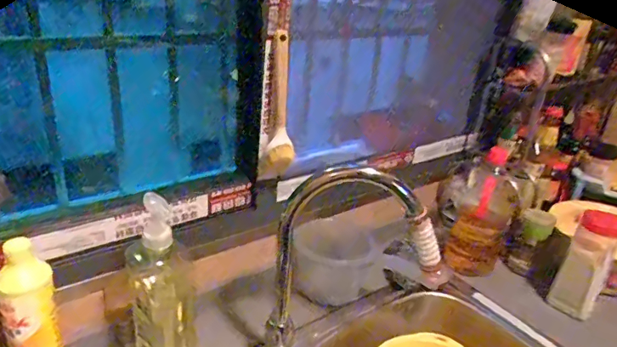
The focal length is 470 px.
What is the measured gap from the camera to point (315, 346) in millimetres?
873

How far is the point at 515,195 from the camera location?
2.848 ft

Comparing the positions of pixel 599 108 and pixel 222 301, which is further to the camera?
pixel 222 301

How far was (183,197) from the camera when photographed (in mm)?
737

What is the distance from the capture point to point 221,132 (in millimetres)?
744

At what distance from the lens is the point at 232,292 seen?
2.714ft

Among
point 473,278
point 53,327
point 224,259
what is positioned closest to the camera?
point 53,327

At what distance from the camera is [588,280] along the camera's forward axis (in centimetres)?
80.6

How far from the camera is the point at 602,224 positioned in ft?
2.440

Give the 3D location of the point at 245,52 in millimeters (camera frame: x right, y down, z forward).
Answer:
(-92, -177, 690)

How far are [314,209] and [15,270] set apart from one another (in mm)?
456

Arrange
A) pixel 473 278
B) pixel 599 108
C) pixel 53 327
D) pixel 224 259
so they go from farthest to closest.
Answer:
pixel 473 278
pixel 224 259
pixel 599 108
pixel 53 327

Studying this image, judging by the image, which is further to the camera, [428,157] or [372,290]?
[428,157]

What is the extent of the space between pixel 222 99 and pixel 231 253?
27.1 centimetres

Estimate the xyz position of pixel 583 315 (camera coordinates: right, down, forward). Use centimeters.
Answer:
(48.6, 25.0, 83.5)

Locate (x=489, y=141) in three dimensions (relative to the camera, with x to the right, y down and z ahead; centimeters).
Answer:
(35.9, -6.3, 93.4)

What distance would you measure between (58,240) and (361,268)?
49.2 cm

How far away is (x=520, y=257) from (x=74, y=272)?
0.742 meters

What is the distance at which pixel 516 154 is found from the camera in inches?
35.65

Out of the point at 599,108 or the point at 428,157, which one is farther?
the point at 428,157

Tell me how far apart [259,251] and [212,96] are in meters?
0.283

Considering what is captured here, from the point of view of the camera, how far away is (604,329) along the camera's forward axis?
0.835 m
